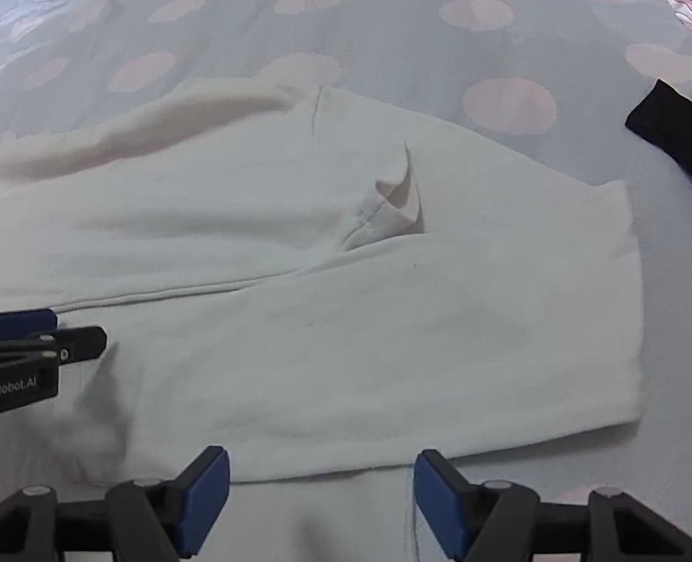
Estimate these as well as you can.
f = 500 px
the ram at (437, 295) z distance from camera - Ram not found
